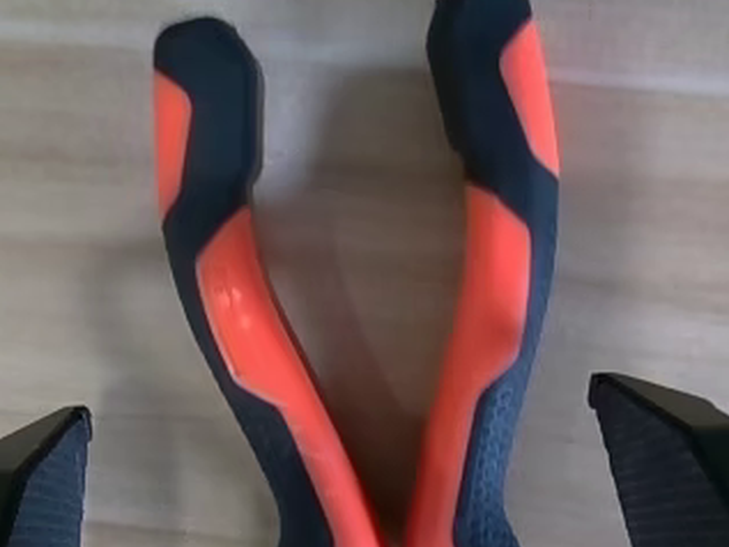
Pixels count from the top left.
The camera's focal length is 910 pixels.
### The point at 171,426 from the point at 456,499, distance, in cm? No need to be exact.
5

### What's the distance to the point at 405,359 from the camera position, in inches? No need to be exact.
6

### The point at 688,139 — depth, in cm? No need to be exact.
15

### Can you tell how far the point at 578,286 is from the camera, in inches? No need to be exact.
6

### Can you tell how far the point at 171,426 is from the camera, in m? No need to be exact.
0.16

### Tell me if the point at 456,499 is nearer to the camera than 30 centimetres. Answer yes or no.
Yes

